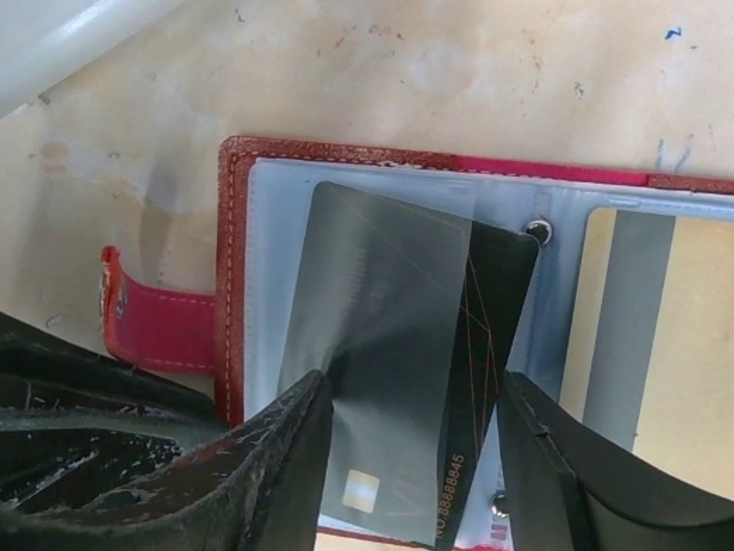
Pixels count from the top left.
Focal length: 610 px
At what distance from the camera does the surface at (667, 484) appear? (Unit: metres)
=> About 0.074 metres.
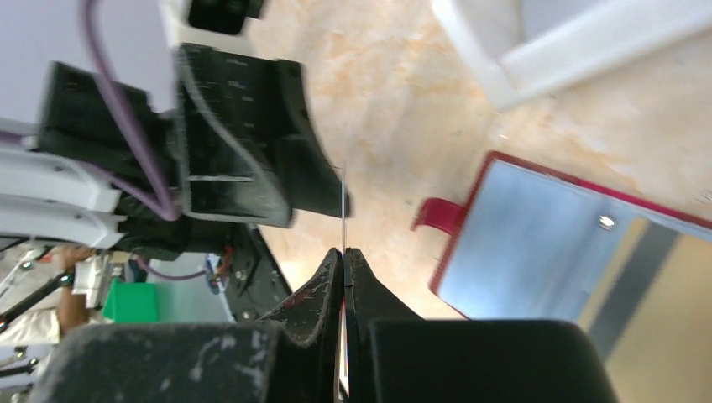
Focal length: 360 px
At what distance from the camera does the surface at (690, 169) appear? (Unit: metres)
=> About 0.161 metres.
